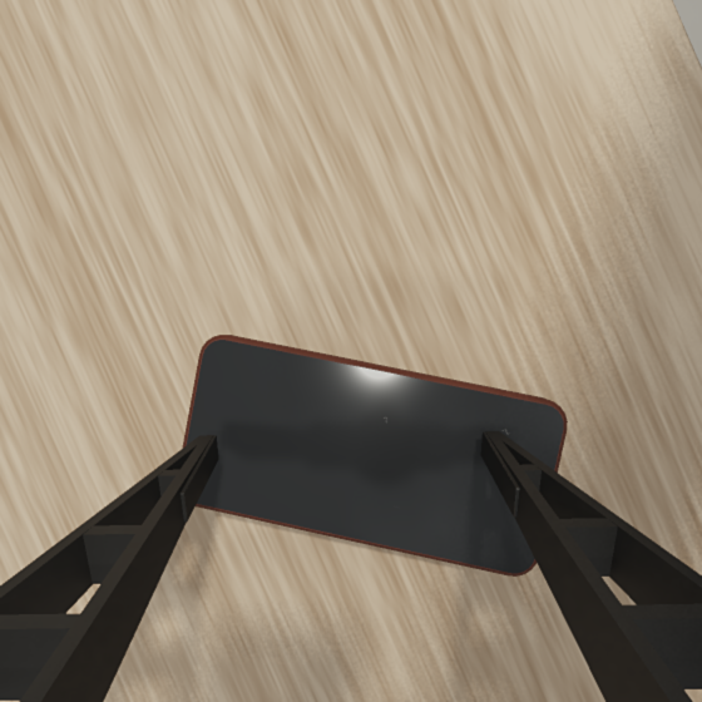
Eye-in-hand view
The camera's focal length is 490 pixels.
Compared with the fingertips, the phone sits off to the side by 0.6 centimeters right.
Relative to my fingers, pixel (x=146, y=142) is on my left.
Only counting the approach direction, the phone is forward of the fingertip plane by 0.7 centimeters.
Going by the hand-eye camera, the hand must shift toward pixel (x=84, y=459) down.
The lateral move that lines the hand up with pixel (x=84, y=459) is 11.0 centimeters left.
